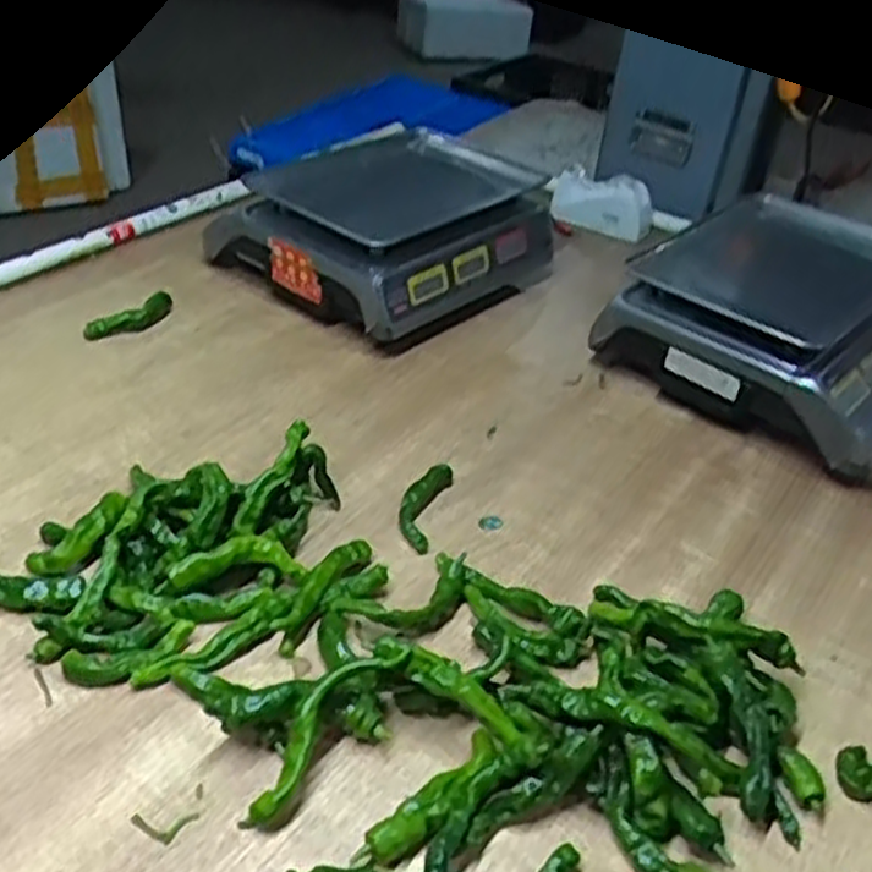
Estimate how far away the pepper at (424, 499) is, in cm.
88.0
